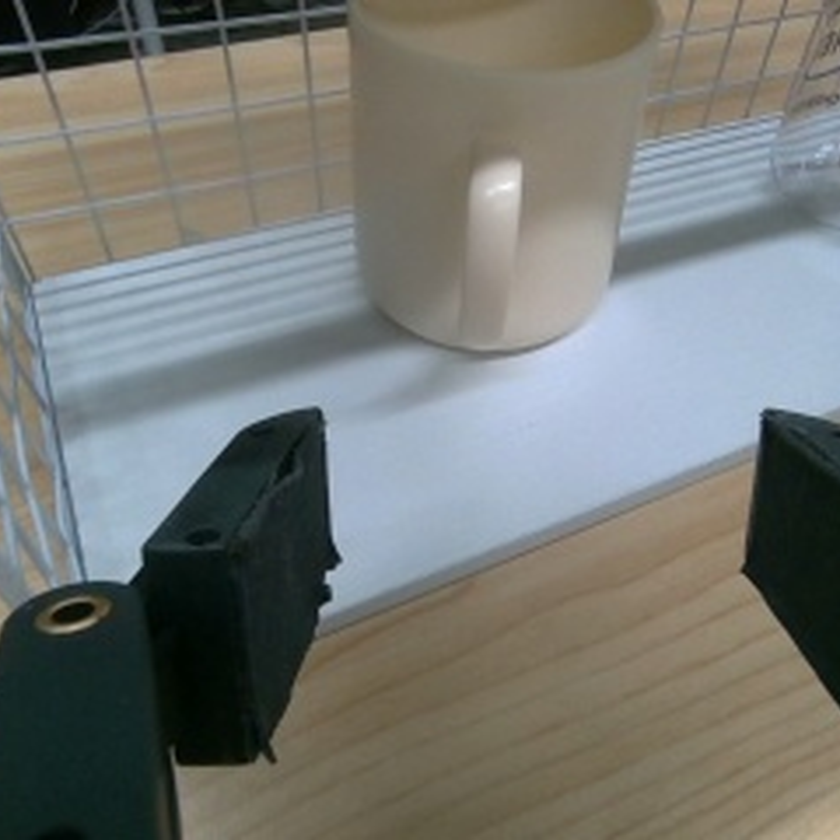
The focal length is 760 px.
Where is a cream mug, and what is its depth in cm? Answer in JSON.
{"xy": [498, 82], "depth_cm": 17.1}
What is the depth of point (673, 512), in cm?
22.7
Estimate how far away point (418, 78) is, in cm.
17.6
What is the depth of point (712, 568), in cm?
21.5
